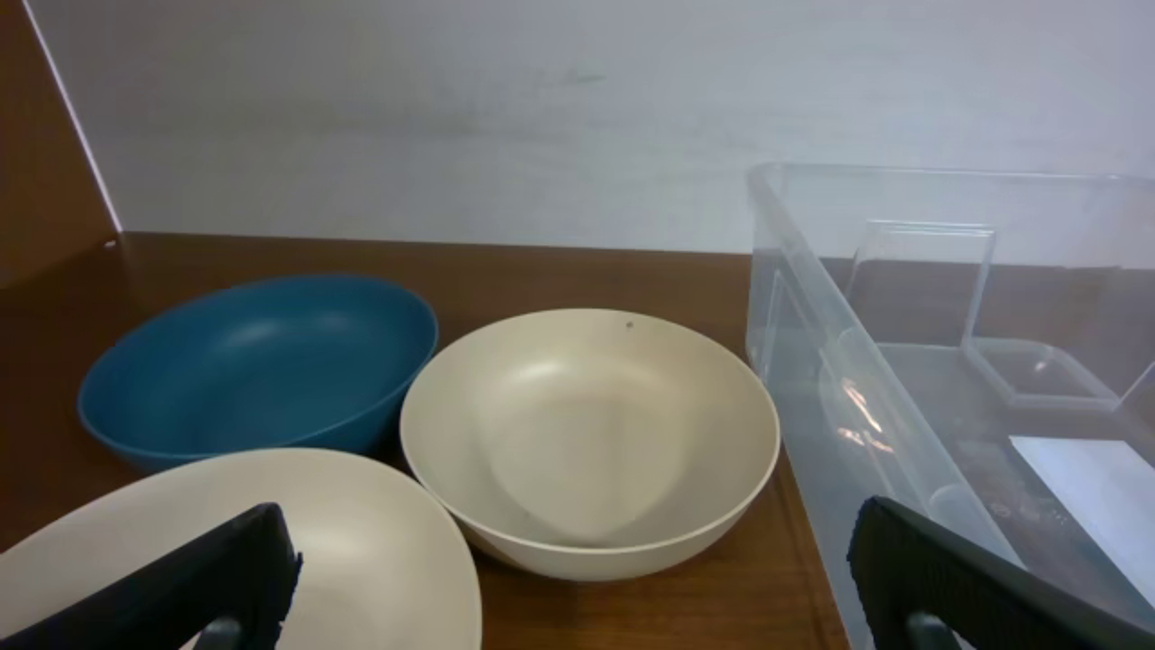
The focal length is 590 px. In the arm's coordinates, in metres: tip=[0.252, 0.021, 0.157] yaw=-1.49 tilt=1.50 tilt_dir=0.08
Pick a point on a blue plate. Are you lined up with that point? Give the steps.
Blue plate: at (278, 363)
Where the gripper would land, going straight down: below the picture
Error right in the picture ≈ -0.216 m
Error up in the picture ≈ 0.290 m
Picture right, in the arm's axes = (cos(yaw), sin(yaw)) = (cos(-1.49), sin(-1.49)) = (0.081, -0.997)
Picture up, in the arm's axes = (-sin(yaw), cos(yaw)) = (0.997, 0.081)
Move = error right * picture right + error up * picture up = -0.216 * (0.081, -0.997) + 0.290 * (0.997, 0.081) = (0.272, 0.239) m
Target = tip + move = (0.252, 0.021) + (0.272, 0.239) = (0.524, 0.260) m
Distance to move = sqrt(0.272^2 + 0.239^2) = 0.362 m
Lined up (within 0.02 m)? 0.362 >= 0.02, so no
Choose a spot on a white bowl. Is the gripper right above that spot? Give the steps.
White bowl: at (591, 421)
Where the gripper would land, going straight down: below the picture
Error right in the picture ≈ 0.011 m
Error up in the picture ≈ 0.229 m
Picture right, in the arm's axes = (cos(yaw), sin(yaw)) = (cos(-1.49), sin(-1.49)) = (0.081, -0.997)
Picture up, in the arm's axes = (-sin(yaw), cos(yaw)) = (0.997, 0.081)
Move = error right * picture right + error up * picture up = 0.011 * (0.081, -0.997) + 0.229 * (0.997, 0.081) = (0.229, 0.008) m
Target = tip + move = (0.252, 0.021) + (0.229, 0.008) = (0.481, 0.029) m
Distance to move = sqrt(0.229^2 + 0.008^2) = 0.229 m
Lined up (within 0.02 m)? 0.229 >= 0.02, so no
